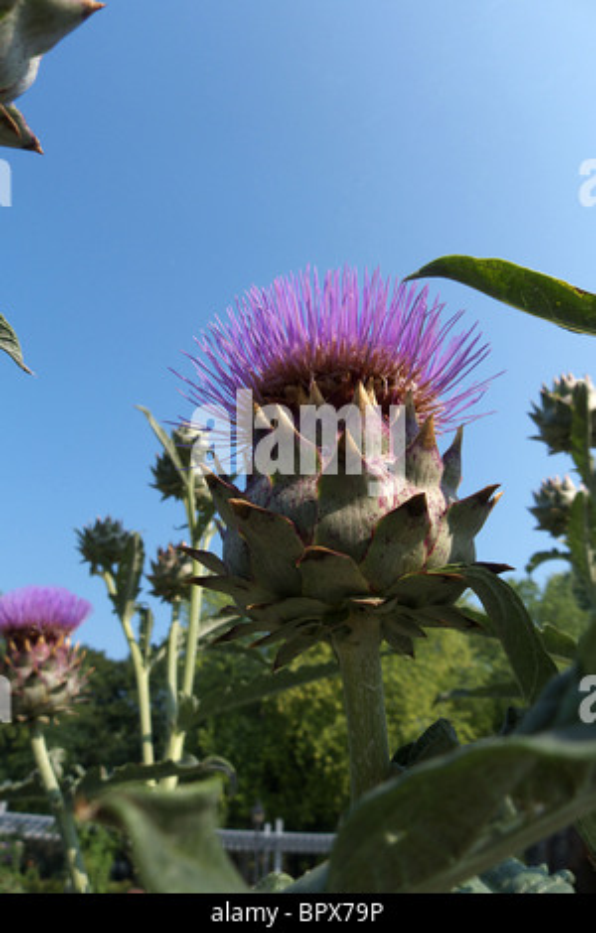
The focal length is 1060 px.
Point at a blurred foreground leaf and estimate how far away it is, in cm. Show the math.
Position in the image: (175, 838)
Opposite edges: (114, 791), (241, 892)
Size in the image = sqrt((241 - 114)**2 + (892 - 791)**2) = 162 px
Actual size ~ 4.2 cm
Distance = focal length * actual size / size in the image = 1060 * 4.2 / 162 = 27.5 cm
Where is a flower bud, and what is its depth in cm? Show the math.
Position in the image: (352, 469)
Opposite edges: (336, 274), (348, 632)
Size in the image = sqrt((348 - 336)**2 + (632 - 274)**2) = 358 px
Actual size ~ 15.1 cm
Distance = focal length * actual size / size in the image = 1060 * 15.1 / 358 = 44.7 cm
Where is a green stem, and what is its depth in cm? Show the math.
Position in the image: (189, 662)
Opposite edges: (169, 789), (209, 525)
Size in the image = sqrt((209 - 169)**2 + (789 - 525)**2) = 267 px
Actual size ~ 20.4 cm
Distance = focal length * actual size / size in the image = 1060 * 20.4 / 267 = 81.0 cm
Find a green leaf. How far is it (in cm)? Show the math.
Position in the image: (148, 775)
Opposite edges: (74, 785), (229, 765)
Size in the image = sqrt((229 - 74)**2 + (785 - 765)**2) = 156 px
Actual size ~ 10.3 cm
Distance = focal length * actual size / size in the image = 1060 * 10.3 / 156 = 70.0 cm
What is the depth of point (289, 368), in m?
0.51
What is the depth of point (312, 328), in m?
0.51
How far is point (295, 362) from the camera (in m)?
0.51
